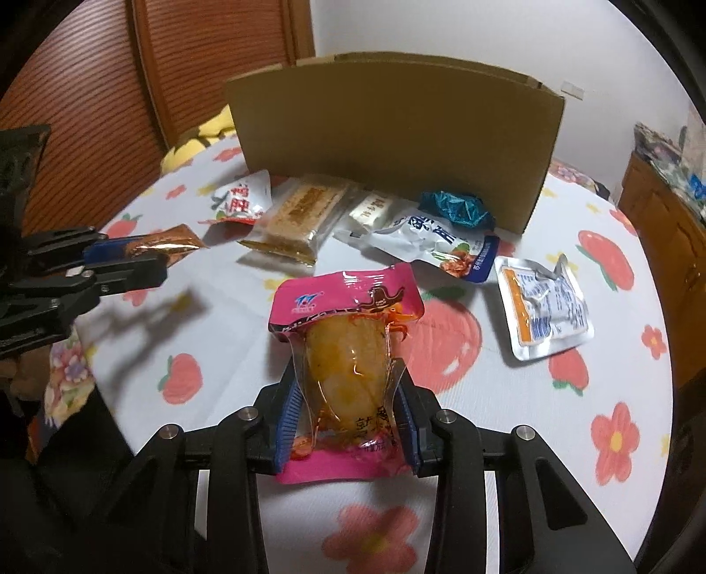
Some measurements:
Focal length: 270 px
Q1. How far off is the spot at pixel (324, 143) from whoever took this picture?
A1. 8.5 inches.

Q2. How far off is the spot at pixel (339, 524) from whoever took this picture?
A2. 3.5 inches.

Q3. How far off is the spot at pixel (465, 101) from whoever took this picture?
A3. 5.2 inches.

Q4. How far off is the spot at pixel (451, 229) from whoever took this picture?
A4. 7.0 inches.

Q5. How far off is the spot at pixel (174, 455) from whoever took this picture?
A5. 2.1 inches.

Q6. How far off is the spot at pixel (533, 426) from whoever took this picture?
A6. 4.1 inches.

